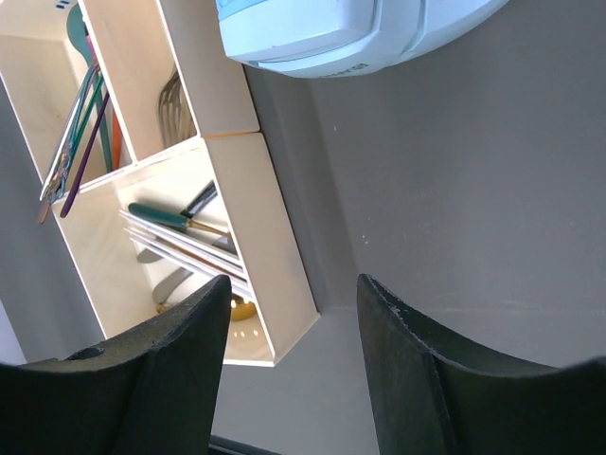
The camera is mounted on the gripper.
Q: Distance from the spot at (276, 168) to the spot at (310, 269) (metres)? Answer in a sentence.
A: The actual distance between the spot at (310, 269) and the spot at (276, 168) is close to 0.090 metres.
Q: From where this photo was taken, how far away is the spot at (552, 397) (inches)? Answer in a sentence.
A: In this image, the depth of the spot at (552, 397) is roughly 1.6 inches.
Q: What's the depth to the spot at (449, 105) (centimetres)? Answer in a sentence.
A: The camera sees the spot at (449, 105) at a depth of 23.0 centimetres.
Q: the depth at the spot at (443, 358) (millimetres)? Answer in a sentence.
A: The camera sees the spot at (443, 358) at a depth of 69 millimetres.
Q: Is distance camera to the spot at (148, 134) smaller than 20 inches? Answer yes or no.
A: Yes
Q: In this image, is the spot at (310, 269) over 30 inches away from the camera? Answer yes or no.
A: No
